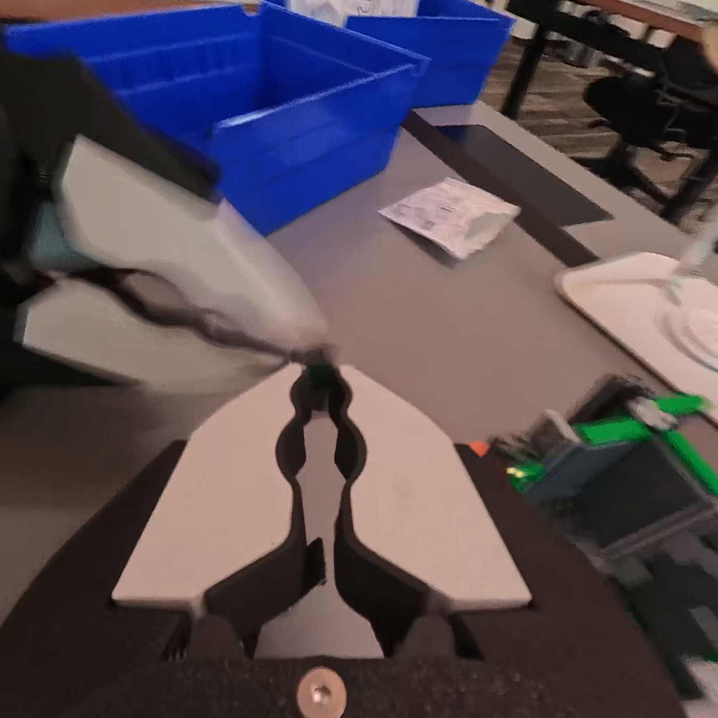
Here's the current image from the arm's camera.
depth from camera for the spot at pixel (442,569)
Answer:
2.6 inches.
From where the camera stands, is the spot at pixel (483,398) or the spot at pixel (17,309) closer?
Answer:
The spot at pixel (17,309).
Which of the spot at pixel (66,429) and the spot at pixel (159,357) is at the front, depth-wise?
Answer:
The spot at pixel (159,357).
